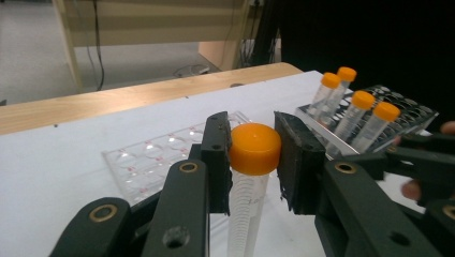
the orange-capped tube near (245, 206) distance to camera: 99 millimeters.
true width of the orange cap near (385, 110): 21 millimeters.
camera depth of the orange cap near (385, 110): 231 millimeters.
